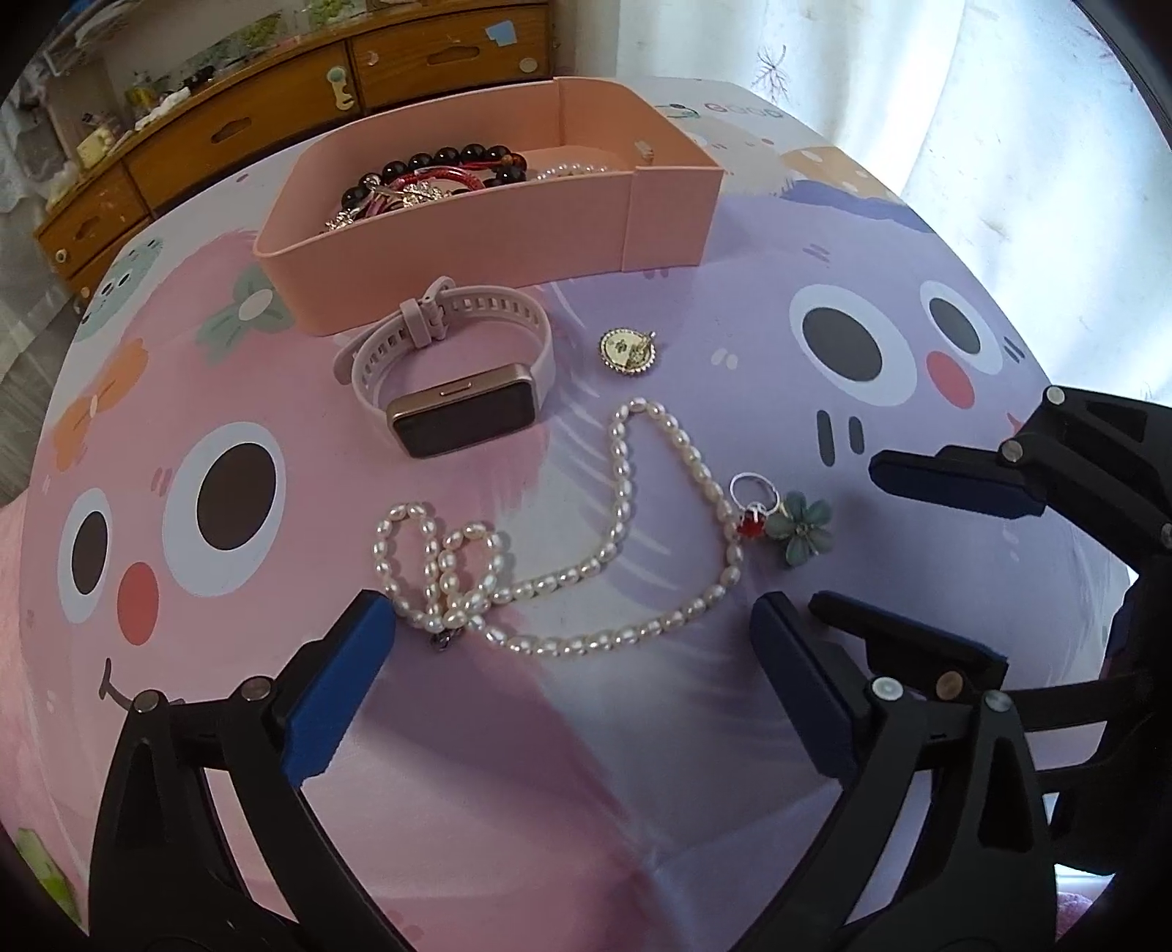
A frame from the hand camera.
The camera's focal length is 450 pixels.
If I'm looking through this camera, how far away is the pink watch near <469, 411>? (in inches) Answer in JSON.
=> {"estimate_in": 4.9}
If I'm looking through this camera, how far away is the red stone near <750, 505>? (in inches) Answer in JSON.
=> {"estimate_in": 5.1}
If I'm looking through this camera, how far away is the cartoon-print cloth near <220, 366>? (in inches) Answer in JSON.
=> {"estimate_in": 6.2}
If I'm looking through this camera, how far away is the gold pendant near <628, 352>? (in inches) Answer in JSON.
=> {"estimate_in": 5.9}
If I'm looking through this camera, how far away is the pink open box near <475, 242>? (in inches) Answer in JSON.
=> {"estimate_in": 5.7}
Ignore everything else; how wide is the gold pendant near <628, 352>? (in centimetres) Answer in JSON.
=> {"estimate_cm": 1.9}
